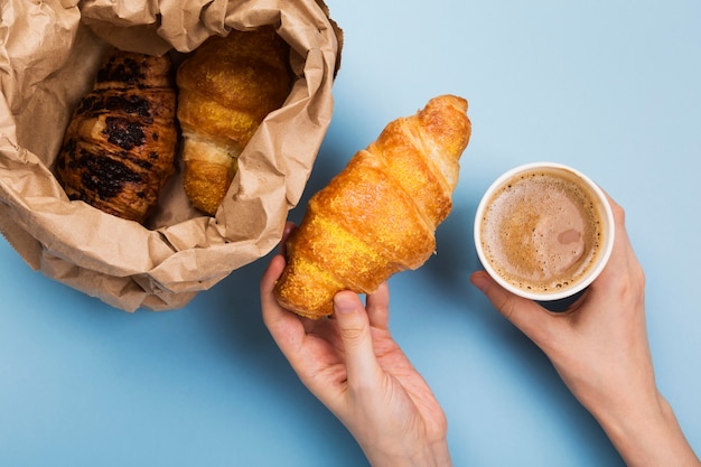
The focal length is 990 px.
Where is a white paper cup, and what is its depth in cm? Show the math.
Location: (544, 231)
Edges: (477, 212), (610, 250)
Apparent span = sqrt((610 - 477)^2 + (250 - 212)^2) = 138 px
Real span ≈ 8.5 cm
Depth = focal length * real span / apparent span = 990 * 8.5 / 138 = 61.0 cm
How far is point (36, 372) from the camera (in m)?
0.68
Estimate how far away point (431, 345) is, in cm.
69.5
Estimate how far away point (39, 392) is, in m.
0.68
